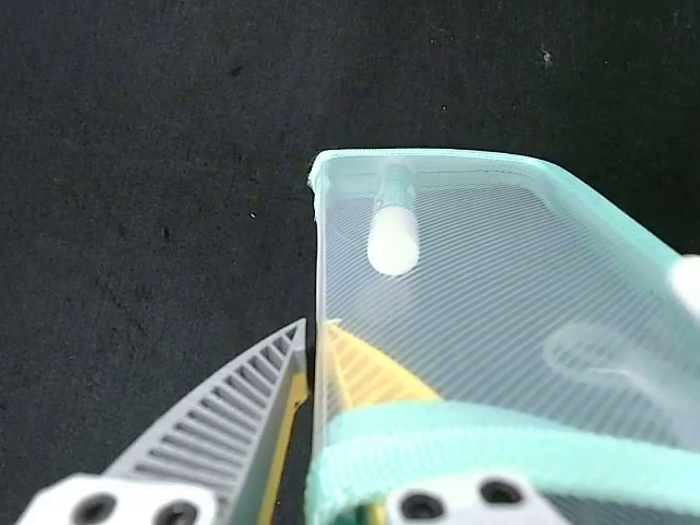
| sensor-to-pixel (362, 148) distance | 238 mm |
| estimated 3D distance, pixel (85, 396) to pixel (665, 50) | 325 mm |
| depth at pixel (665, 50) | 238 mm |
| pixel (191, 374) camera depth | 242 mm |
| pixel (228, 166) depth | 238 mm |
